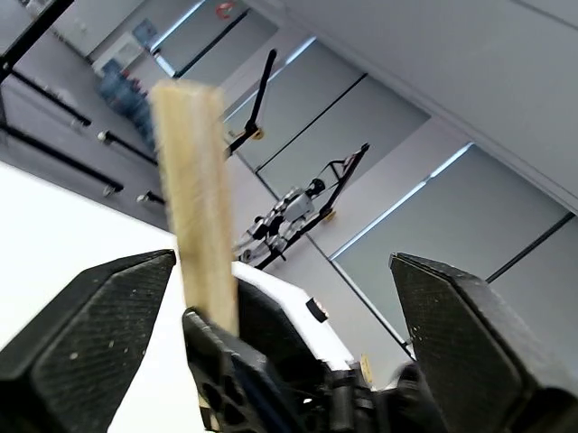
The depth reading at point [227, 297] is 11.8 cm.
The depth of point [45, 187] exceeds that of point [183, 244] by 26.5 cm.
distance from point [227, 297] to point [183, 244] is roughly 2.9 cm
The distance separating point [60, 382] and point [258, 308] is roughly 9.2 cm.
